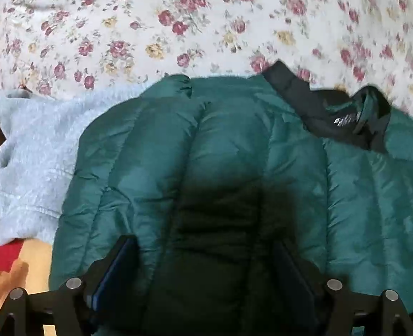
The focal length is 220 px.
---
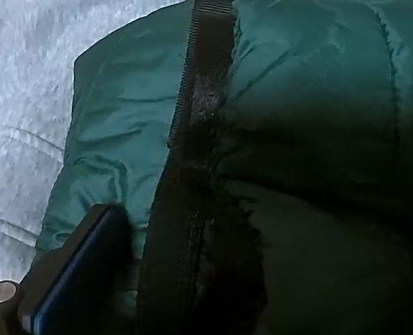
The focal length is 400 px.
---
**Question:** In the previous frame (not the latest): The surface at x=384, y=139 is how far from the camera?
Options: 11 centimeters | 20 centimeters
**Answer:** 20 centimeters

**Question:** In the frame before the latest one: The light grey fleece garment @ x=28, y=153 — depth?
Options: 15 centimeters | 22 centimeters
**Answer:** 22 centimeters

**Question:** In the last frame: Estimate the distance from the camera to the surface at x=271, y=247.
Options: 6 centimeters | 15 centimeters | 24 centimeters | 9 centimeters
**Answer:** 9 centimeters

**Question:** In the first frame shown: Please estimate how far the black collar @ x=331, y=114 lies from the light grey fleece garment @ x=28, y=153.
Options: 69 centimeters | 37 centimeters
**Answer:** 37 centimeters

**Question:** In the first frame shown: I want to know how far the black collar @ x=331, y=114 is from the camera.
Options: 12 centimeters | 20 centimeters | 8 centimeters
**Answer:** 20 centimeters

